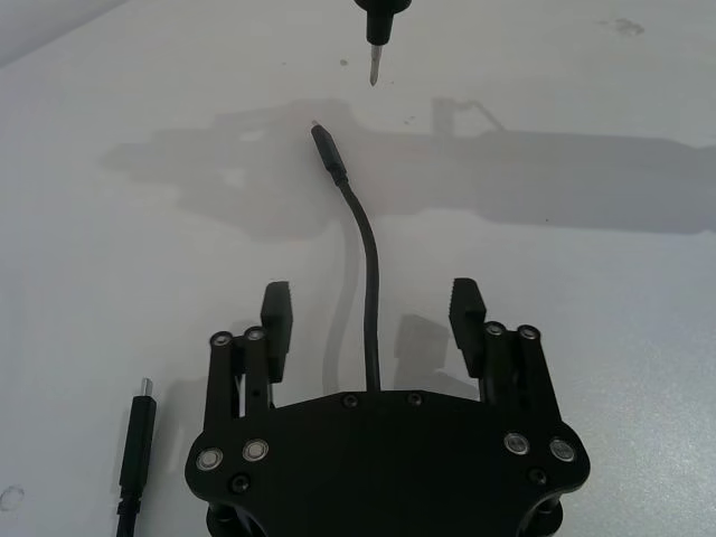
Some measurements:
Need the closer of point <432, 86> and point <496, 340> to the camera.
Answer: point <496, 340>
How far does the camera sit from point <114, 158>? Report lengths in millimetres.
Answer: 258 mm
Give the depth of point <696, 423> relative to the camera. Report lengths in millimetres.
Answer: 166 mm
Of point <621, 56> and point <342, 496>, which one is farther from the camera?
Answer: point <621, 56>
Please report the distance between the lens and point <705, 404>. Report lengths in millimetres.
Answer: 169 mm
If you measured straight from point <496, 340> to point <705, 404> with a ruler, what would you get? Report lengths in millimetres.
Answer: 95 mm
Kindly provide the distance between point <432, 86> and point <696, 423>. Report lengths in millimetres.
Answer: 220 mm
